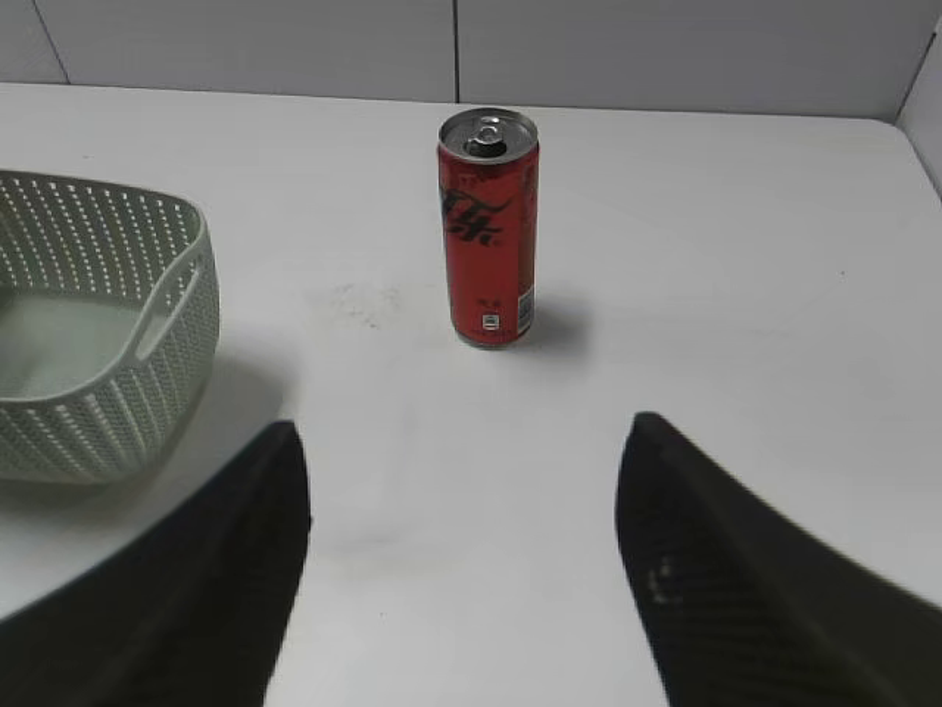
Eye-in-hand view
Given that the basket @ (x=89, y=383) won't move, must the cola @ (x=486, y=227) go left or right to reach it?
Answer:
left
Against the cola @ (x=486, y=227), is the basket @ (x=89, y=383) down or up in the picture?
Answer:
down
